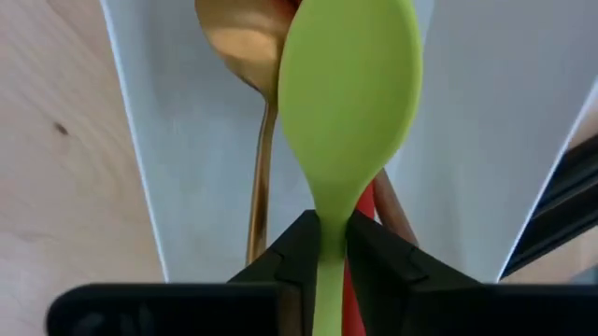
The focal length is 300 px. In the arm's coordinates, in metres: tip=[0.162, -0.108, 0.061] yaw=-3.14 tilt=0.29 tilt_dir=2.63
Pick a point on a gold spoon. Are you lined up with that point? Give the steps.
Gold spoon: pixel (245, 56)
Going straight down, the gripper lands at: (330, 221)
Offset right in the picture ≈ -0.024 m
Offset up in the picture ≈ 0.054 m
Picture right, in the arm's axes = (cos(yaw), sin(yaw)) = (cos(-3.14), sin(-3.14)) = (-1.000, -0.002)
Picture up, in the arm's axes = (-sin(yaw), cos(yaw)) = (0.002, -1.000)
Move = offset right × picture right + offset up × picture up = -0.024 × (-1.000, -0.002) + 0.054 × (0.002, -1.000) = (0.024, -0.054) m
Target = tip + move = (0.162, -0.108) + (0.024, -0.054) = (0.186, -0.162) m
Length of the move = √(0.024² + (-0.054)²) = 0.059 m
Lined up (within 0.02 m)? 0.059 ≥ 0.02, so no
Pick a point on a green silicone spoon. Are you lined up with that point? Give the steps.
Green silicone spoon: pixel (348, 103)
Going straight down, the gripper lands at: (330, 221)
Offset right in the picture ≈ 0.004 m
Offset up in the picture ≈ 0.042 m
Picture right, in the arm's axes = (cos(yaw), sin(yaw)) = (cos(-3.14), sin(-3.14)) = (-1.000, -0.002)
Picture up, in the arm's axes = (-sin(yaw), cos(yaw)) = (0.002, -1.000)
Move = offset right × picture right + offset up × picture up = 0.004 × (-1.000, -0.002) + 0.042 × (0.002, -1.000) = (-0.004, -0.042) m
Target = tip + move = (0.162, -0.108) + (-0.004, -0.042) = (0.158, -0.150) m
Length of the move = √((-0.004)² + (-0.042)²) = 0.042 m
Lined up (within 0.02 m)? 0.042 ≥ 0.02, so no
